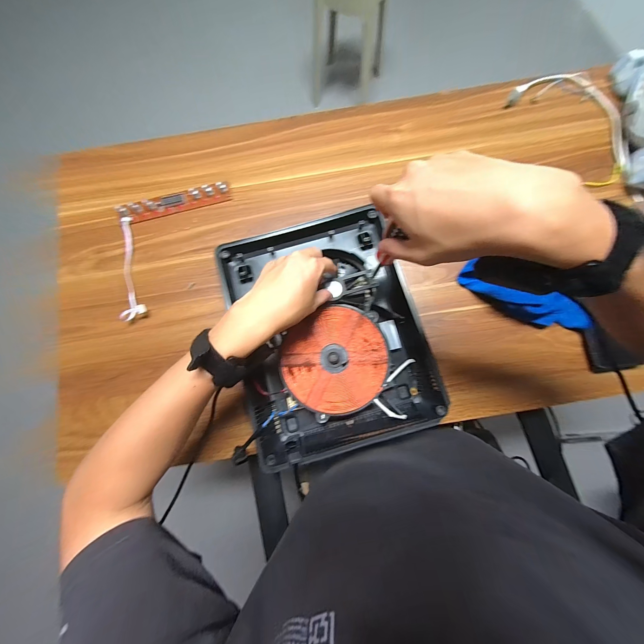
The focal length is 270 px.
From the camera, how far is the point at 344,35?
1.298m

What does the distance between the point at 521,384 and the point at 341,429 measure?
0.305 meters

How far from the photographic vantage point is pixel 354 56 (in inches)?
51.84

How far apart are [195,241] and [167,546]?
1.429ft

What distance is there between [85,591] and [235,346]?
0.747 feet

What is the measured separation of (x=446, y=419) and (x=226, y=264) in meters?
0.430

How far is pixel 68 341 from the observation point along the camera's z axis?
455 mm

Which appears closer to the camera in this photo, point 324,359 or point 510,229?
point 510,229

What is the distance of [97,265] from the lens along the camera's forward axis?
48.7 centimetres

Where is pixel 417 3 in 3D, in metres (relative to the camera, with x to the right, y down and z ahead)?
(0.448, -1.488, 1.274)

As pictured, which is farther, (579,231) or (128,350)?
(128,350)

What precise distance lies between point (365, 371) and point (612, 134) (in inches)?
25.72

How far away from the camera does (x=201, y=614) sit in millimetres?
229

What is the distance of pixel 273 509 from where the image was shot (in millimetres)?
497

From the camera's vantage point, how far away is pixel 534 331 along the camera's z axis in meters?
0.444

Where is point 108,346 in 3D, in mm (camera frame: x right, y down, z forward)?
(-355, 41, 455)

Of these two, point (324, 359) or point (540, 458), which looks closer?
point (324, 359)

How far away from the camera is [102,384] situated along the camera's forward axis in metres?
0.446

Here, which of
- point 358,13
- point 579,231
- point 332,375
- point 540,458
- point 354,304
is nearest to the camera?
point 579,231

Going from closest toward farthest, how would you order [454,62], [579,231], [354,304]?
1. [579,231]
2. [354,304]
3. [454,62]

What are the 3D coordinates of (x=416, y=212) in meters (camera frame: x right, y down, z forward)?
(0.072, -0.084, 0.209)

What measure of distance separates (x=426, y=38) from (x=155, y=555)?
2.060 meters

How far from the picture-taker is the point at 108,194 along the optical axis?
1.632 ft
